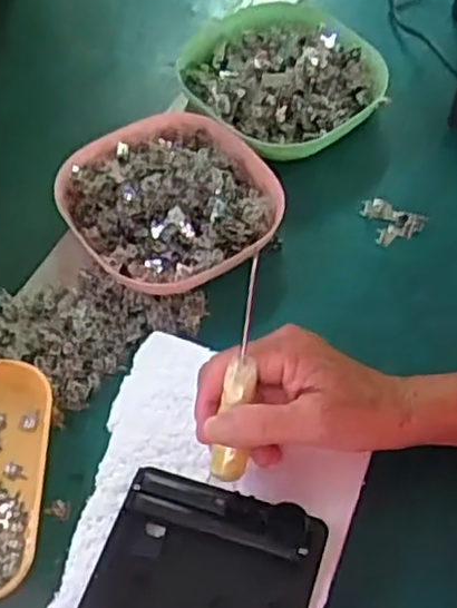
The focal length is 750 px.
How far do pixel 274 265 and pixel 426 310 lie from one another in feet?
0.350

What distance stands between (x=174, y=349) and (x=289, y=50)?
0.906ft

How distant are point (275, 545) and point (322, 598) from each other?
0.038 m

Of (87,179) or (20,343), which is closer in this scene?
(20,343)

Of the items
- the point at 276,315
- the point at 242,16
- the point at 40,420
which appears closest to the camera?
the point at 40,420

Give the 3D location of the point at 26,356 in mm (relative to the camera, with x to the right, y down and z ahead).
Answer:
(-124, 33, 468)

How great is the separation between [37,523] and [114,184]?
0.239 metres

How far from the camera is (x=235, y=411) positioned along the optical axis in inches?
14.63

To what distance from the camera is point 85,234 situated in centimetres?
51.4

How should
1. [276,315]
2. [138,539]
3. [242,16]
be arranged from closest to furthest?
[138,539] → [276,315] → [242,16]

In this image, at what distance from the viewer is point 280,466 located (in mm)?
412

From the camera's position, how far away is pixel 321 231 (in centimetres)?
53.6

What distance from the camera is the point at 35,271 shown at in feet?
1.691

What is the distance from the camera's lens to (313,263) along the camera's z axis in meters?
0.521

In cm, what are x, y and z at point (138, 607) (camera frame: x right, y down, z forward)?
(-4.7, 15.6, 37.4)

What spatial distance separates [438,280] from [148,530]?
267 millimetres

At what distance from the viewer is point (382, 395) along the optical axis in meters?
0.387

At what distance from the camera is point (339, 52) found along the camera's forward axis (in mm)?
609

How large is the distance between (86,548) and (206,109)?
33.2 centimetres

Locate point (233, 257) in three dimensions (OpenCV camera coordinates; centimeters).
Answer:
(0.3, -2.9, 49.4)

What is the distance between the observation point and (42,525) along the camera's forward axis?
41.4 centimetres

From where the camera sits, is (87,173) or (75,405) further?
(87,173)

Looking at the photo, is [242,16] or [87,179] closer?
[87,179]
